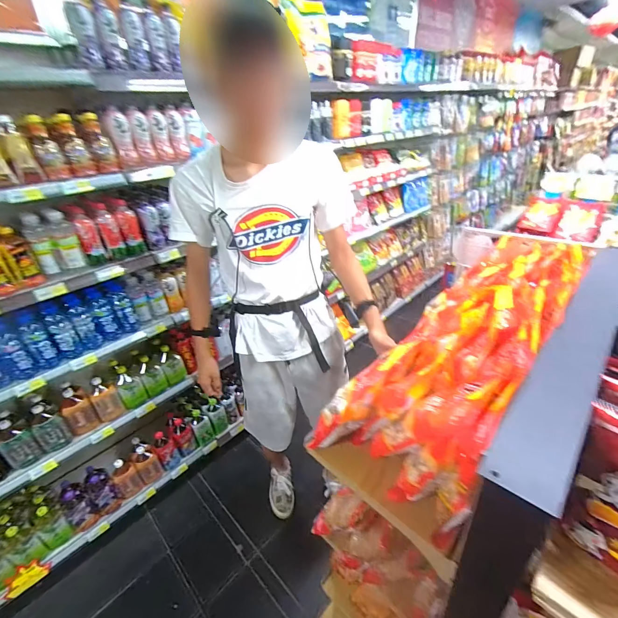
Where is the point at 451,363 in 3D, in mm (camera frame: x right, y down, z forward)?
(260, 99, 585)

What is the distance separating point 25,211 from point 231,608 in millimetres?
1665

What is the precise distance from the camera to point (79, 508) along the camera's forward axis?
138.9 centimetres

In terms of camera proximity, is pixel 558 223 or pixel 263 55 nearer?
pixel 263 55

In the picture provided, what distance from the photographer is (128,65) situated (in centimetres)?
114.2

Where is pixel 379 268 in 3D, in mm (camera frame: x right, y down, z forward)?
(598, -341, 2704)

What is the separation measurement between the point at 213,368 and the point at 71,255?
657mm

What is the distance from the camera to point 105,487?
57.28 inches

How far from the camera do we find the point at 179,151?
1315mm

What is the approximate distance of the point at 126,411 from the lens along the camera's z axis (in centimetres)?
143.3

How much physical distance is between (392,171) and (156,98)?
70.81 inches

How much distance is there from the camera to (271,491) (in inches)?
63.93

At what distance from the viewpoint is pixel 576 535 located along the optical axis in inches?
16.75

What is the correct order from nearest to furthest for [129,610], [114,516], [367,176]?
[129,610]
[114,516]
[367,176]

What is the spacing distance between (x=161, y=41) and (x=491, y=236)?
4.351 feet

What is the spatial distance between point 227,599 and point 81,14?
2.165m

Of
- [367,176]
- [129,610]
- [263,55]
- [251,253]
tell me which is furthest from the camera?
[367,176]

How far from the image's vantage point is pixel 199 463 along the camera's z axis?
1.761 m

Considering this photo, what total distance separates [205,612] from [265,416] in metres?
0.841

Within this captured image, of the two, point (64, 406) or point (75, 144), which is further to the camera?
point (64, 406)

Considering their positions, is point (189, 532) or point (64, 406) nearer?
point (64, 406)

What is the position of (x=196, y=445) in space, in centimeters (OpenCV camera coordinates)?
(-60.6, 74.0, 172.7)

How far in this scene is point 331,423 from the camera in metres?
0.568
